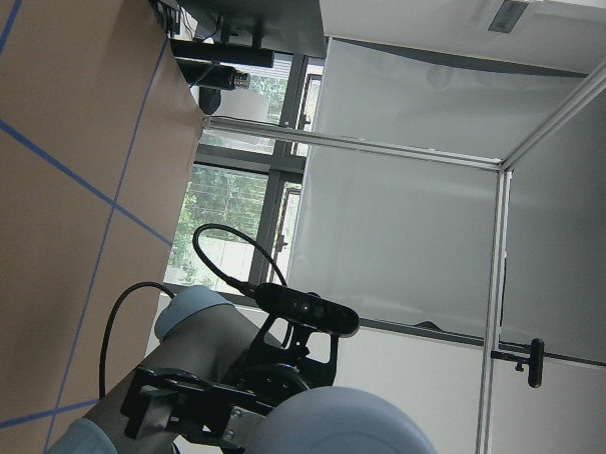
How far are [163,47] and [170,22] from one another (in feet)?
0.593

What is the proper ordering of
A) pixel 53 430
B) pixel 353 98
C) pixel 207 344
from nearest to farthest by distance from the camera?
pixel 207 344, pixel 53 430, pixel 353 98

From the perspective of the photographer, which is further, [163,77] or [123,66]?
[163,77]

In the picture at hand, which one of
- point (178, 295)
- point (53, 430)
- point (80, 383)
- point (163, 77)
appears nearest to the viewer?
point (178, 295)

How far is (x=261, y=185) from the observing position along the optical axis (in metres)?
2.933

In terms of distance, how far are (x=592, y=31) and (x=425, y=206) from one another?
1.290 m

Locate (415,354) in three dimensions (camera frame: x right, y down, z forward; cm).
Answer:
(58.4, 66.5, 241.5)

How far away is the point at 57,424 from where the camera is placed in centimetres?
86.6

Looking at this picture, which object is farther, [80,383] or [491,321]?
[491,321]

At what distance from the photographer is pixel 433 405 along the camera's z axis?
2.366 m

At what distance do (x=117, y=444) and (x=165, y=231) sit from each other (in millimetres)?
936

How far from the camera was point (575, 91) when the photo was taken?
974 mm

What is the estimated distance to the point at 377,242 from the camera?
2.651m

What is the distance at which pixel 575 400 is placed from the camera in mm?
2419

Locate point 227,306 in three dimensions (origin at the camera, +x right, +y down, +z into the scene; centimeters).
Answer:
(-7.9, 8.4, 49.3)

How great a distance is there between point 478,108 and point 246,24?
2198 millimetres

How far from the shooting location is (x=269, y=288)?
37.3 centimetres

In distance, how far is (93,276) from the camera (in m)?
0.912

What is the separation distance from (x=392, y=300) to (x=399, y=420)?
249.7cm

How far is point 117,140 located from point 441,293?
2108 mm

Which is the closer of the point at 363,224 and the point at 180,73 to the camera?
the point at 180,73

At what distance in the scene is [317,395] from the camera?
17.1 cm

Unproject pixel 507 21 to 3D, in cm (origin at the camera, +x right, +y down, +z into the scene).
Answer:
(109.0, -109.9, 246.2)
